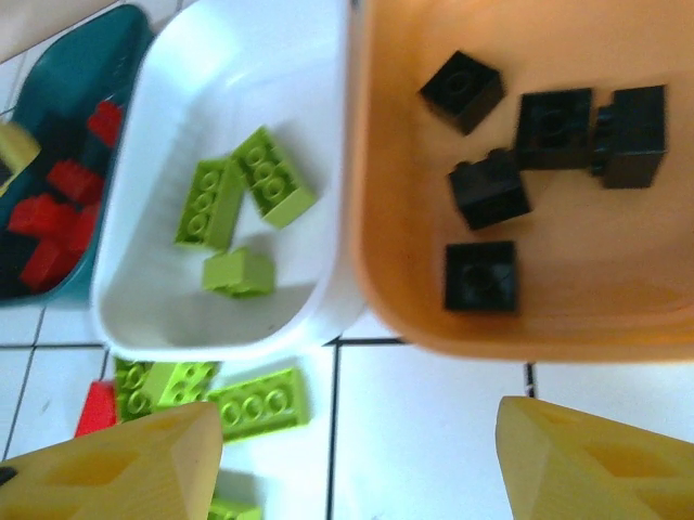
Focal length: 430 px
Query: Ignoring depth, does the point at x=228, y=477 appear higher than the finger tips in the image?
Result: no
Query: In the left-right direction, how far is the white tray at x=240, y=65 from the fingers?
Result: 3.4 inches left
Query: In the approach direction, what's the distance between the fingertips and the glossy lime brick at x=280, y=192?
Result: 7.3 inches
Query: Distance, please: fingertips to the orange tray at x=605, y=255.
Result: 6.1 inches
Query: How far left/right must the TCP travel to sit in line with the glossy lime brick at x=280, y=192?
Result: 1.7 inches left
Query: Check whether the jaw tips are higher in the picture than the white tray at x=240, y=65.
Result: no
